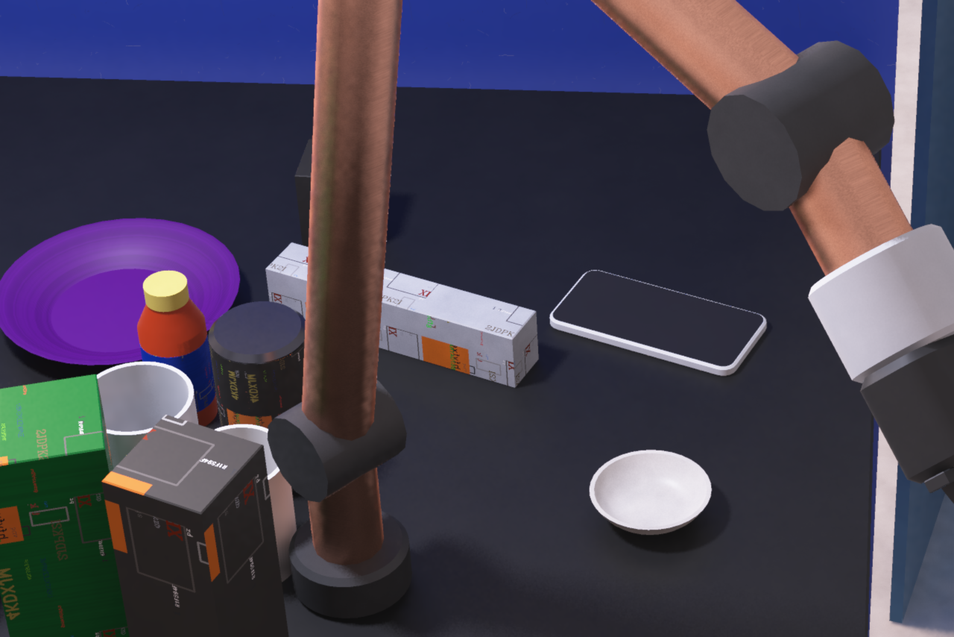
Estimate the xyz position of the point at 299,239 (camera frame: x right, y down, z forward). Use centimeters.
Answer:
(-13.6, -6.0, 206.1)

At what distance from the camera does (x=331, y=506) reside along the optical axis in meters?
1.682

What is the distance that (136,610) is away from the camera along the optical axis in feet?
5.178

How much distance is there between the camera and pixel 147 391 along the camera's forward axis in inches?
69.76

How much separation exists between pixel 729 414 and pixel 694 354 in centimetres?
6.2

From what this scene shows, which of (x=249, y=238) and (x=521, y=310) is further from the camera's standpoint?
(x=249, y=238)

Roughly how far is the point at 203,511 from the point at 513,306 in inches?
18.04

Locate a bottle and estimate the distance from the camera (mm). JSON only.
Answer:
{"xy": [178, 337], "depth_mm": 1835}

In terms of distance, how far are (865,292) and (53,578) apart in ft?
2.006

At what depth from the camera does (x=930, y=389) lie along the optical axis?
46.96 inches

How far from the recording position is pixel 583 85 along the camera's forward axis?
7.399 feet

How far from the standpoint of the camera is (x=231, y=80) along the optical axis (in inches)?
90.55

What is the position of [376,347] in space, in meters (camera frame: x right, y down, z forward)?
(-0.060, 0.018, 1.608)

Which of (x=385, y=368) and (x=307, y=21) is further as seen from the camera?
(x=307, y=21)

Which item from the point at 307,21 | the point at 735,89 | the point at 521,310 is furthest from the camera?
the point at 307,21

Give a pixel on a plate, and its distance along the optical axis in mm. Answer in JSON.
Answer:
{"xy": [102, 289], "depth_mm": 2016}

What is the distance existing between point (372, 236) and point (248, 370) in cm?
25.1

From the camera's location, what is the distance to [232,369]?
5.760ft

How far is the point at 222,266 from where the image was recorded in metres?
2.006
